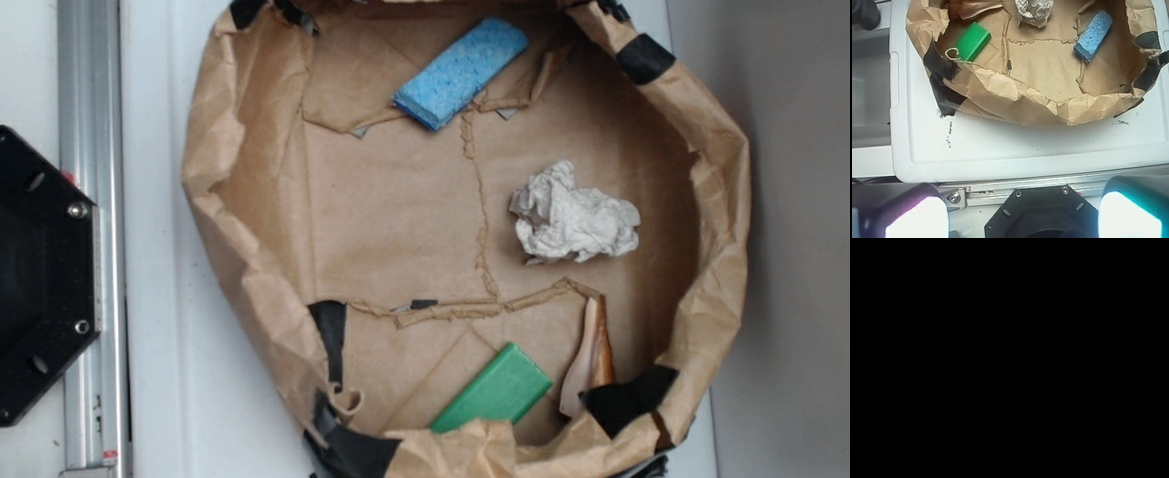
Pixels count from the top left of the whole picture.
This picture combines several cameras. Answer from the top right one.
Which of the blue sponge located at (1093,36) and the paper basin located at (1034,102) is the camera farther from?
The blue sponge
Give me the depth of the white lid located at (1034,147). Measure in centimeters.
28.0 cm
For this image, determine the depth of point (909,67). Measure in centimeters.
29.8 cm
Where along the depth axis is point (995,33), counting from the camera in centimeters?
30.3 cm
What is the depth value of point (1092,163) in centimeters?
27.4 cm
